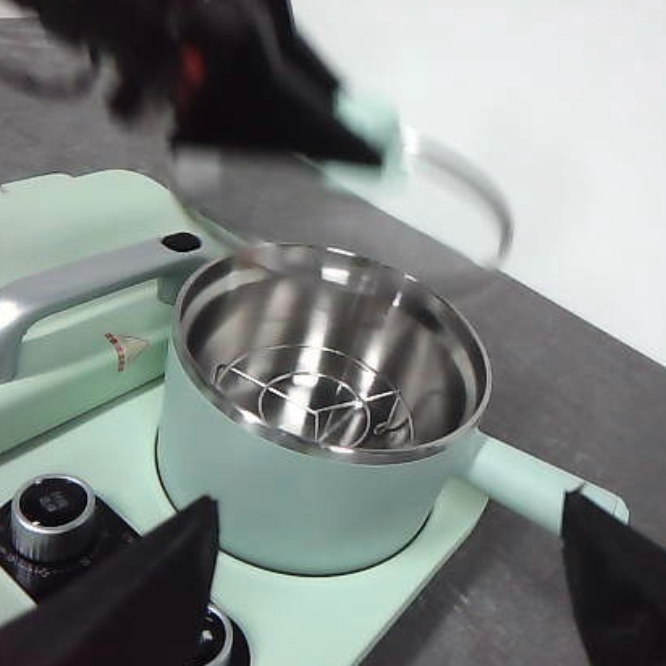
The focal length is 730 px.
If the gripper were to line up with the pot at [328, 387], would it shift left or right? Left.
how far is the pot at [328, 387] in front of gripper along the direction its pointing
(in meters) Roughly 0.266 m.
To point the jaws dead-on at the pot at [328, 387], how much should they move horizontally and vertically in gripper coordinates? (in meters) 0.034 m to the left and 0.098 m down.
